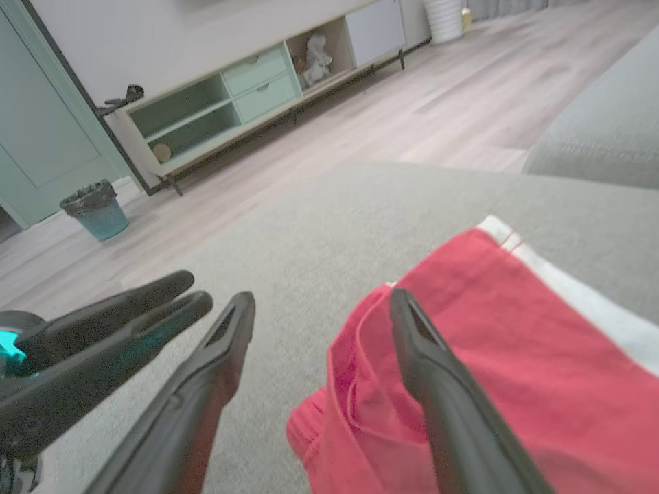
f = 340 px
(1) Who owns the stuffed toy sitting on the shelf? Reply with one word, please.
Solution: Unknown
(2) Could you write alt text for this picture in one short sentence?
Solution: Black gripper fingers reach toward a red cloth with a white edge on a grey surface in a living room.
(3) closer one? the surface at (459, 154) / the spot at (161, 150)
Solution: The surface at (459, 154).
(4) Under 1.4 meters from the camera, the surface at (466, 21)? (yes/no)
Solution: No.
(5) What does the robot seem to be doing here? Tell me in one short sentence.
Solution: It seems to be handling a piece of fabric on a grey surface, perhaps to pick it up or fold it.
